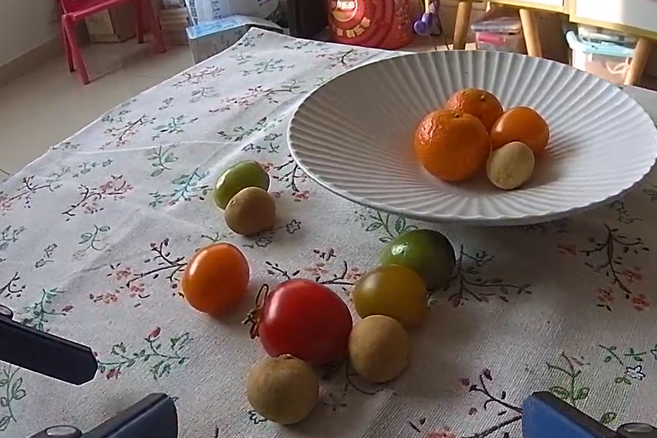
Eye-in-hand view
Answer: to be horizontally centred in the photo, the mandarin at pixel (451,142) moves left.
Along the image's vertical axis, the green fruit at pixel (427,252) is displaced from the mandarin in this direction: down.
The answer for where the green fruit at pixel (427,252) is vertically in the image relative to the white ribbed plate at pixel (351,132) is down.
